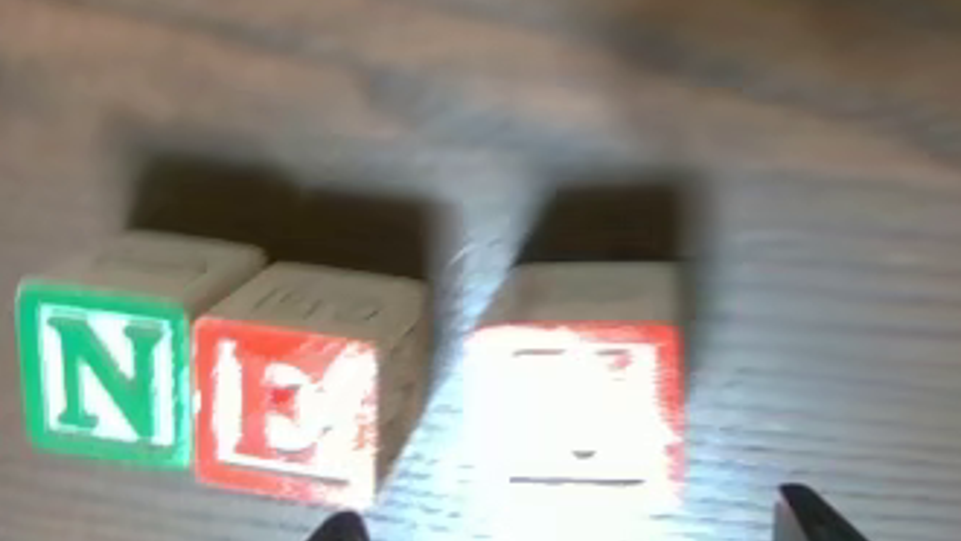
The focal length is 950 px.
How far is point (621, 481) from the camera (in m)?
0.143
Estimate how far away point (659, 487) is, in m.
0.142
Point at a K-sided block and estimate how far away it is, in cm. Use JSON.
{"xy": [572, 350], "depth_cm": 13.9}
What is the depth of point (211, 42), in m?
0.166
